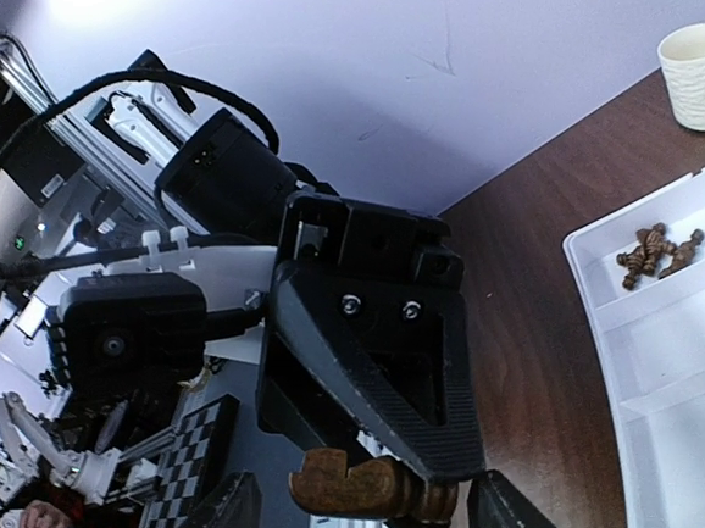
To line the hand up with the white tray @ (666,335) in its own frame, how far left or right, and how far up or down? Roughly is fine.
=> The in-plane displacement from the gripper axis to the white tray @ (666,335) amounts to 9 inches to the right and 2 inches down.
